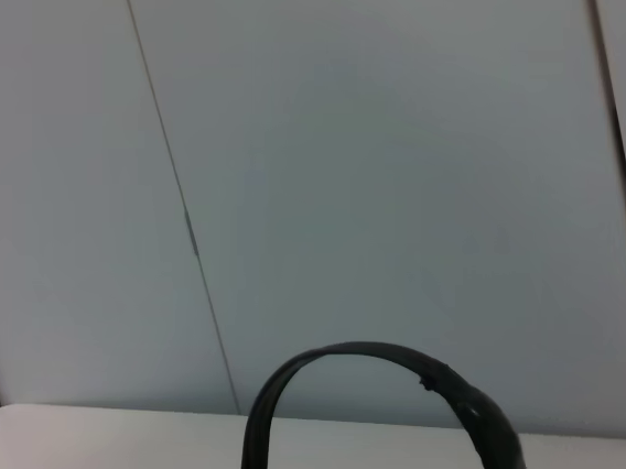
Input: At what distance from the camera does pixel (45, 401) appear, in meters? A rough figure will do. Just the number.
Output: 0.84
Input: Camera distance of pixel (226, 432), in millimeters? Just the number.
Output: 608
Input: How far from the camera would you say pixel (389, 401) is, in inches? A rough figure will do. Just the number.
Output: 22
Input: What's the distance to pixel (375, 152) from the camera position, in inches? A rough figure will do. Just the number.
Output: 20
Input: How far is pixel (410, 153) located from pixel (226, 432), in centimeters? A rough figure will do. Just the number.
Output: 30
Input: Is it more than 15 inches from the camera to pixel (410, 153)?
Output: Yes
